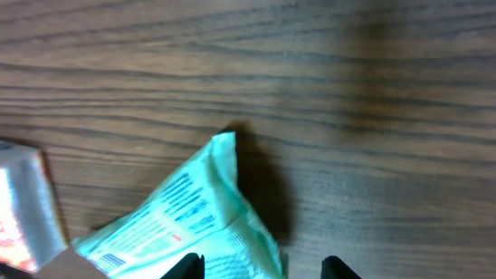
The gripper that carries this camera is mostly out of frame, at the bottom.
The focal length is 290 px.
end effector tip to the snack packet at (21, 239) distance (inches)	6
